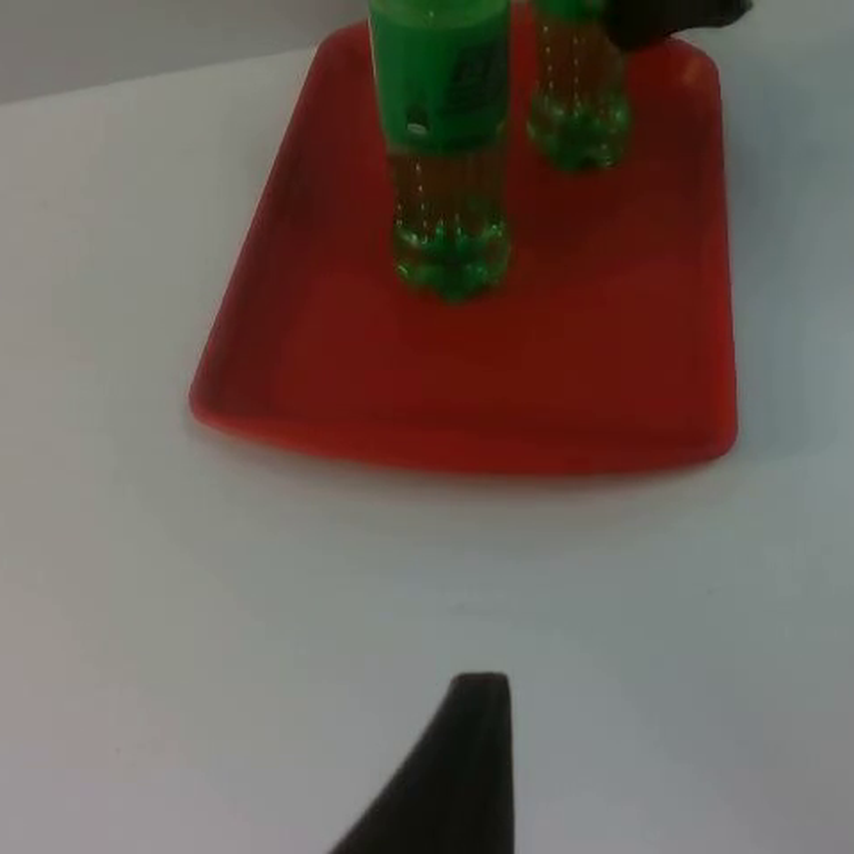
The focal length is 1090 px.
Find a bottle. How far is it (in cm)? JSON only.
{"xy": [438, 48], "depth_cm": 45.1}
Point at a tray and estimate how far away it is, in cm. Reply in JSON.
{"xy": [593, 369], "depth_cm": 53.9}
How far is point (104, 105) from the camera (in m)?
0.68
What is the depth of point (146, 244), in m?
0.59
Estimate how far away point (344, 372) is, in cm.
53.1
